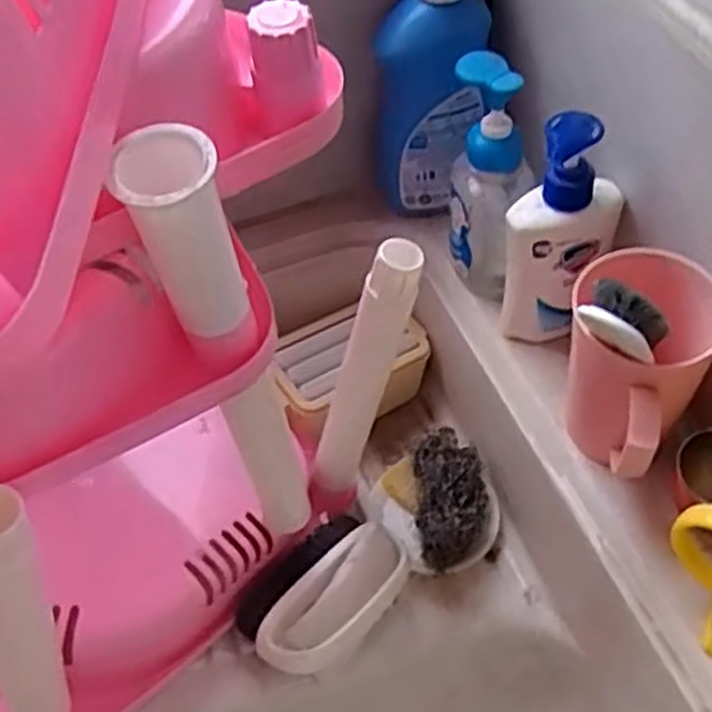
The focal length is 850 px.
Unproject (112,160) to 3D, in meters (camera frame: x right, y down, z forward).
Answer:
(-0.079, -0.064, 0.279)

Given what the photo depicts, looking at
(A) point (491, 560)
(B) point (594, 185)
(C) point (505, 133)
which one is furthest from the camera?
(A) point (491, 560)

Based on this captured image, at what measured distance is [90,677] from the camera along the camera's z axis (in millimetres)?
516

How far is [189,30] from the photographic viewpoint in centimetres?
32.5

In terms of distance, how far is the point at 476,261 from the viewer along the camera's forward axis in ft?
2.055

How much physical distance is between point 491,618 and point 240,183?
395 millimetres

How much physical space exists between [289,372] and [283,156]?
0.348 metres

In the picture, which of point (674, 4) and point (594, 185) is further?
point (594, 185)

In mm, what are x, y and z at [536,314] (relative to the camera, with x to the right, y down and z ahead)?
(126, -29, 583)

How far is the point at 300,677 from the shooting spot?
562 millimetres

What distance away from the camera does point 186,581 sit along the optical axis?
0.532m

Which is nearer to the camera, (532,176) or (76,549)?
(76,549)

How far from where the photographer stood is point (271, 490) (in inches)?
27.55

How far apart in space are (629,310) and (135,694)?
375mm

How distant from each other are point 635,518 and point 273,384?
278mm

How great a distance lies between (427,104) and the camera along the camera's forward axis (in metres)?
0.634

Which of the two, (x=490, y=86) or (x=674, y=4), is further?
(x=490, y=86)

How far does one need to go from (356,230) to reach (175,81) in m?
0.416

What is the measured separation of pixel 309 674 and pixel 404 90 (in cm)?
41.5

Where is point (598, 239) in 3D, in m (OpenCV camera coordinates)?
(0.155, -0.074, 0.532)

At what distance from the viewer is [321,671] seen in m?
0.555

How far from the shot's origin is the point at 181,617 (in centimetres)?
53.6

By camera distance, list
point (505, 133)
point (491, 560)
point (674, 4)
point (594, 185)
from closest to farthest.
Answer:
point (674, 4), point (594, 185), point (505, 133), point (491, 560)
